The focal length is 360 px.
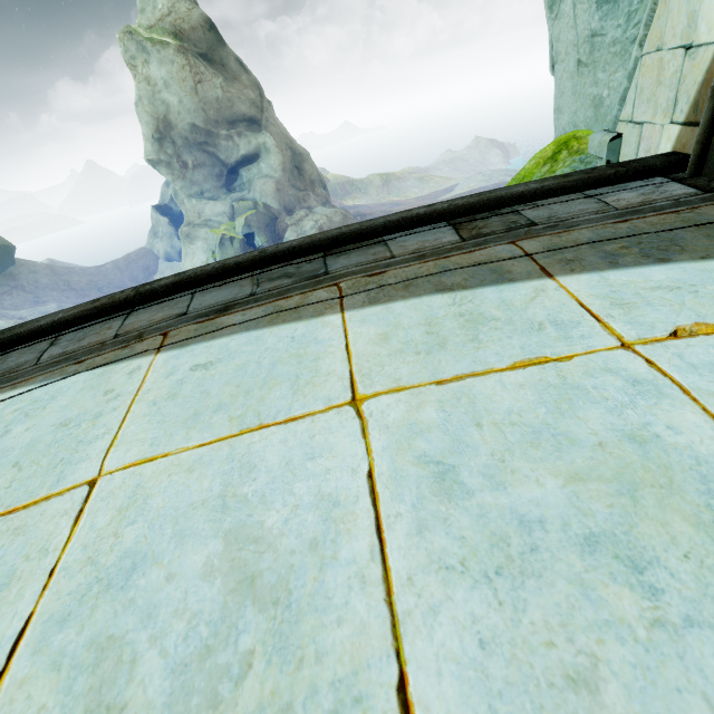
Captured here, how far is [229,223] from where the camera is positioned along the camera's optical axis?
1336 inches

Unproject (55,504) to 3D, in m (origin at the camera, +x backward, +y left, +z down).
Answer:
(-1.07, 0.90, 0.44)

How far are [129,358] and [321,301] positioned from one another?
1.03 m

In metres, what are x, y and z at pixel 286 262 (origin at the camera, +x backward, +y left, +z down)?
(-2.62, 0.52, -0.69)

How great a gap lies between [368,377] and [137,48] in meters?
46.5

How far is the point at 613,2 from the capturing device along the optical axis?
11.4ft

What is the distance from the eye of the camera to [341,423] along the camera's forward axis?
1.08 meters

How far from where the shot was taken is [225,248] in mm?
30844

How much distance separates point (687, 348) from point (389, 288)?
3.81ft

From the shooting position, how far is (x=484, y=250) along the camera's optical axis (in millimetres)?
1946

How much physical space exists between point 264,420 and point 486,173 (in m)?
66.7

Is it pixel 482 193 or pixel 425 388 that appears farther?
pixel 482 193

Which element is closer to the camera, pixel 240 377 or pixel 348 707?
pixel 348 707

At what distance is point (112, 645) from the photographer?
703 mm

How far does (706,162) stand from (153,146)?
146 feet

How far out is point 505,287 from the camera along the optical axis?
1546 millimetres

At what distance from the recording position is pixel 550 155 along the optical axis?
4328 mm

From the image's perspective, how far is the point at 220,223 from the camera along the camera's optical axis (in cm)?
3475

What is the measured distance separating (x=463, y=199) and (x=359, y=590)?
265cm

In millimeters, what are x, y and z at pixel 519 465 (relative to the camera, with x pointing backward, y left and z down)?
(-824, -375, 251)

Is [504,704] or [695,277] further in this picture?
[695,277]

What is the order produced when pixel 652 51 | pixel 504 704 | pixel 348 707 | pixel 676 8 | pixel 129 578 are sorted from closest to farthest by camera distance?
pixel 504 704
pixel 348 707
pixel 129 578
pixel 676 8
pixel 652 51

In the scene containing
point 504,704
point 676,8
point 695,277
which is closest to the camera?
point 504,704
